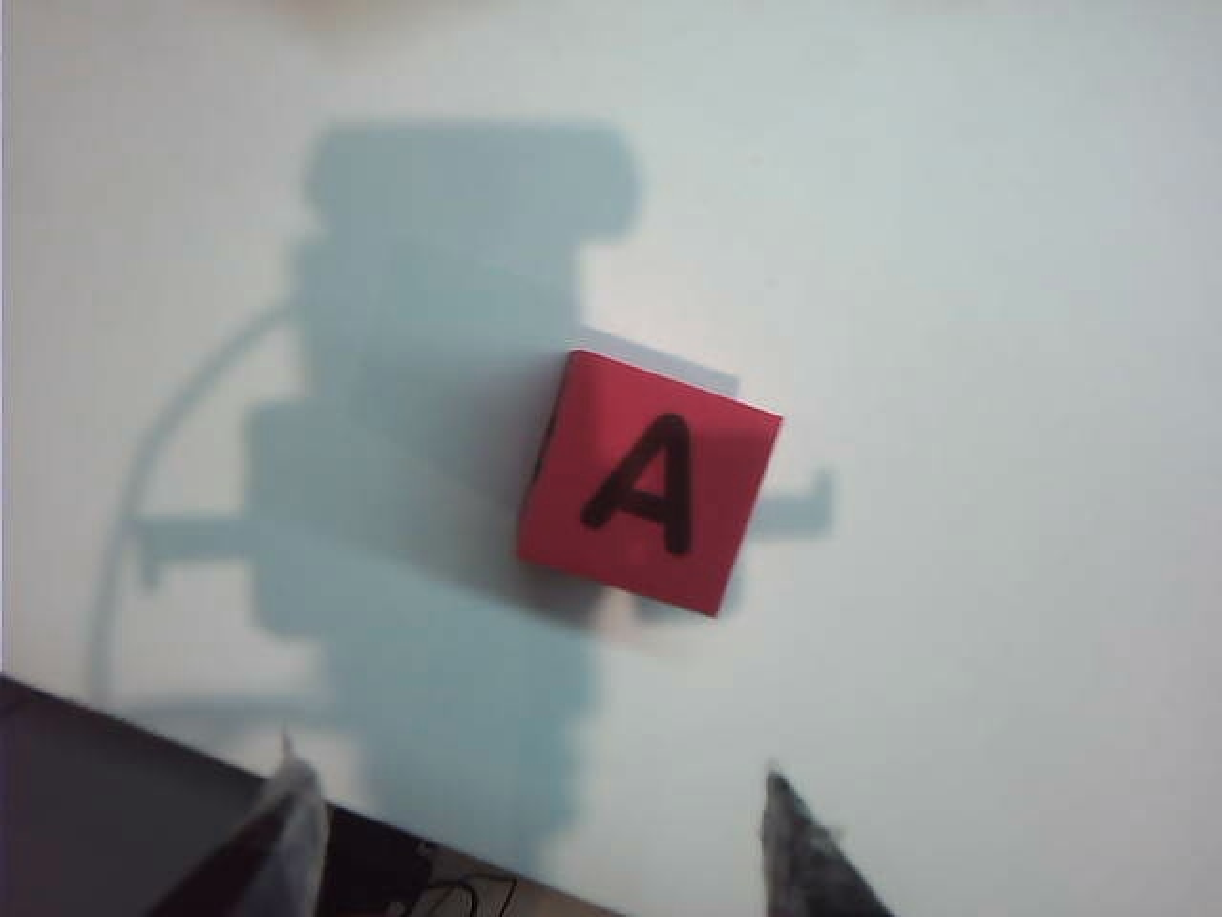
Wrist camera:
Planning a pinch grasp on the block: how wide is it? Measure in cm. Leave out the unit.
5.1

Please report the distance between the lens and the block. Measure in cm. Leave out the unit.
20.1

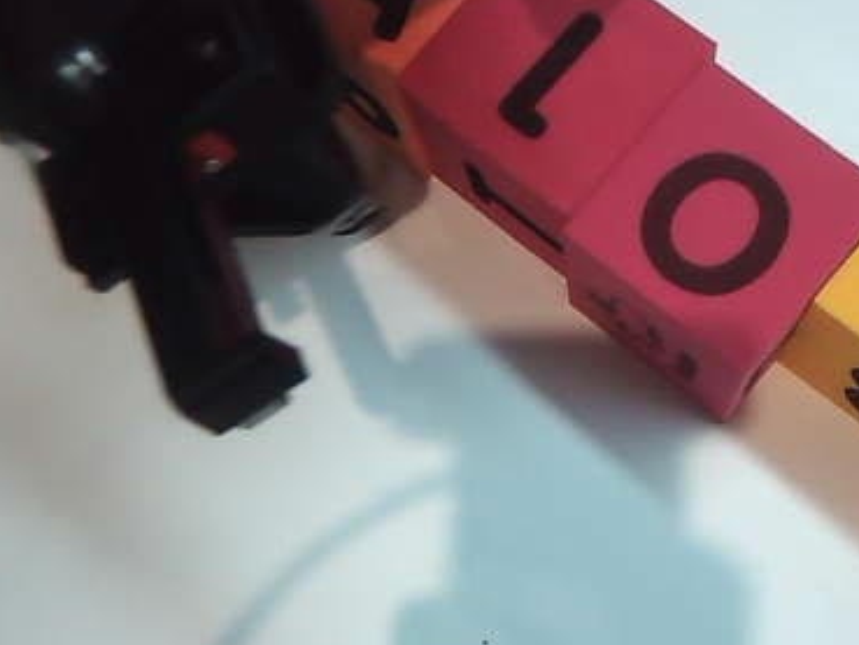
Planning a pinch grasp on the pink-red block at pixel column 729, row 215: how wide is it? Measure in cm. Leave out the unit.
5.0

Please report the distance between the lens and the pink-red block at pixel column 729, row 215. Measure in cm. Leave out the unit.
22.4

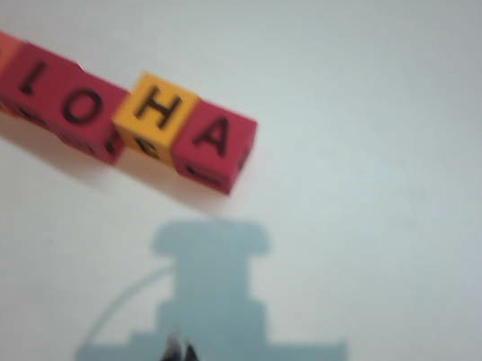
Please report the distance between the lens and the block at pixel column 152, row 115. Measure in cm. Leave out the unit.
31.6

